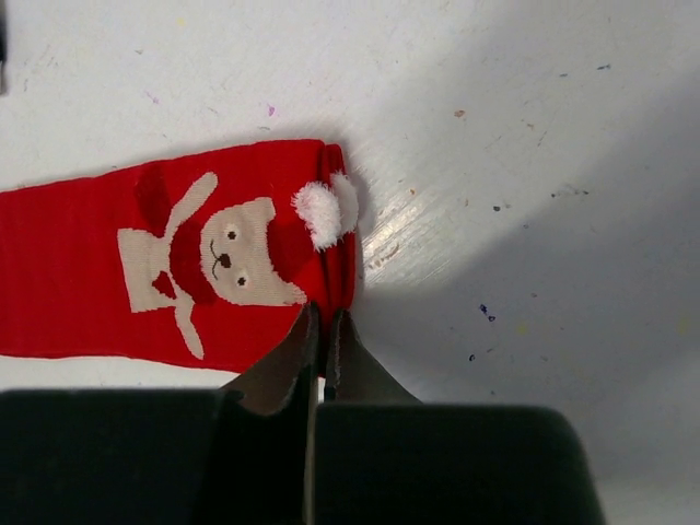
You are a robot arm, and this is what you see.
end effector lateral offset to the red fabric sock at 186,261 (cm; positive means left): +5
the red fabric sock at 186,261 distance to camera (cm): 16
